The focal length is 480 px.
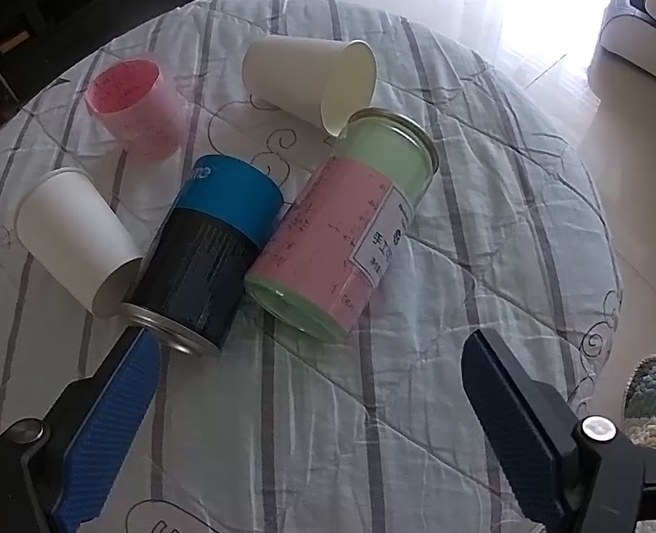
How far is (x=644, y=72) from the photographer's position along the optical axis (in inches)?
51.45

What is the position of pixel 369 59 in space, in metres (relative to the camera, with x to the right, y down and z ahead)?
(0.032, -0.152, 0.328)

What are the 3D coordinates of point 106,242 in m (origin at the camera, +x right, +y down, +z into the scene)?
(-0.135, -0.012, 0.269)

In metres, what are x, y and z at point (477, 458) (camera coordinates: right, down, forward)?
(0.085, 0.111, 0.247)

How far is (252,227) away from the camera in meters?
0.273

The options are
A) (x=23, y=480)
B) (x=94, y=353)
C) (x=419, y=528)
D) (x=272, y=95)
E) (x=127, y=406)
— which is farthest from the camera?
(x=272, y=95)

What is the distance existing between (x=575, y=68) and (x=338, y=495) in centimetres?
155.8

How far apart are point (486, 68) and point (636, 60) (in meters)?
1.375

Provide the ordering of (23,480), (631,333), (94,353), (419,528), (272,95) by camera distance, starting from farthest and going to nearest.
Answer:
(631,333), (272,95), (94,353), (419,528), (23,480)

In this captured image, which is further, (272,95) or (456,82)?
(456,82)

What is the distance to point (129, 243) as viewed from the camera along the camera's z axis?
0.279 metres

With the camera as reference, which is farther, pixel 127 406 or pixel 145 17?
pixel 145 17

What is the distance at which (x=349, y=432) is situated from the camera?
10.22 inches

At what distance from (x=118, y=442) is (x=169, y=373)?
201 millimetres

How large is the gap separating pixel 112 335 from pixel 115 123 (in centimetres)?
14.9

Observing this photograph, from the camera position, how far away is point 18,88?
51.02 inches

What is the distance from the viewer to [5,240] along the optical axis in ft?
1.081

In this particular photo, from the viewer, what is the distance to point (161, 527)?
0.238 metres

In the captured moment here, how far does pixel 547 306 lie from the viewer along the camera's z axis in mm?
281

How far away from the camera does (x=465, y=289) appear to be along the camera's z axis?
0.291m

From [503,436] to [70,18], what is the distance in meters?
1.685

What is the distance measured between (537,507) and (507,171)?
0.288 meters

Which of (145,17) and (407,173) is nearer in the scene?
(407,173)
